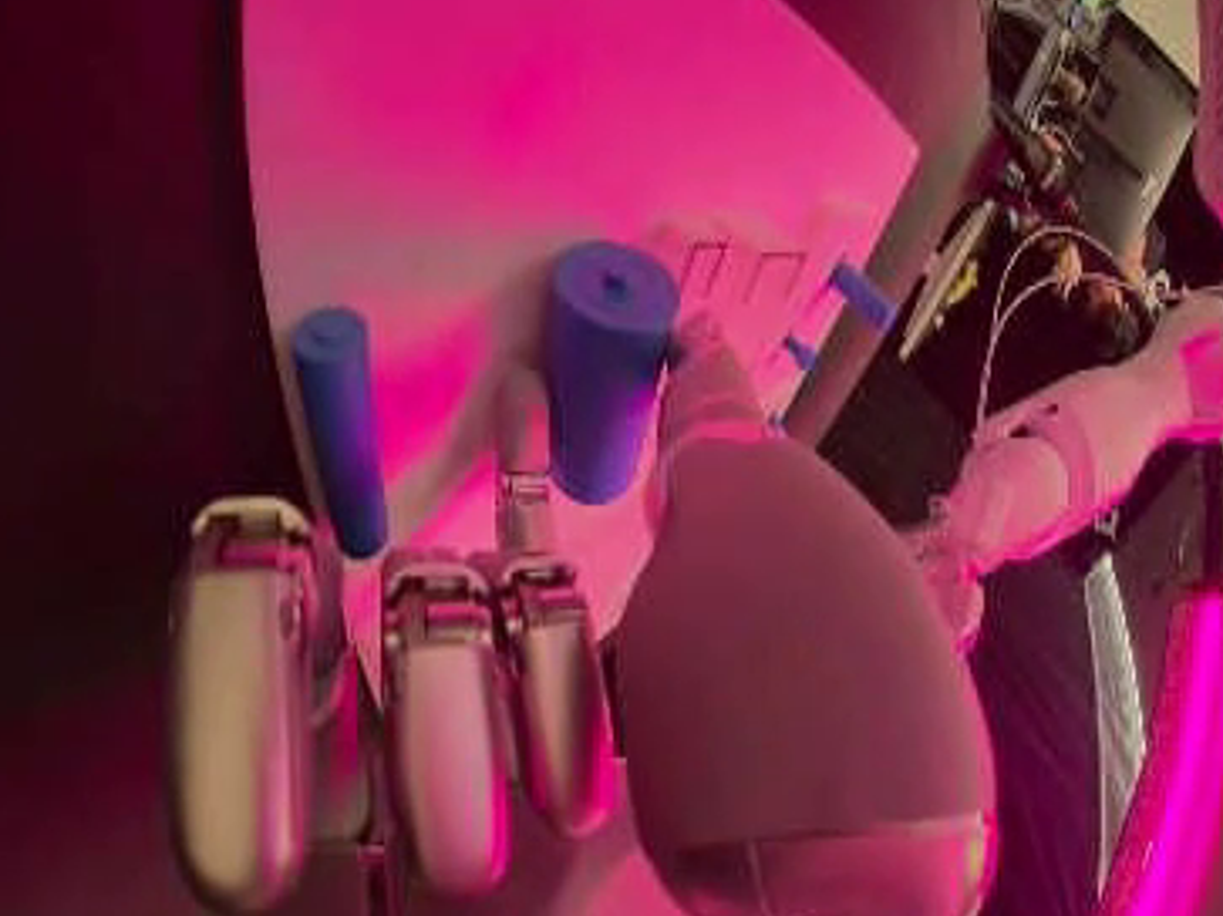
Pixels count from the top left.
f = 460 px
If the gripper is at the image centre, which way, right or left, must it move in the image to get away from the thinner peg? right
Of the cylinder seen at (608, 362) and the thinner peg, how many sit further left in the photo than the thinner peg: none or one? none
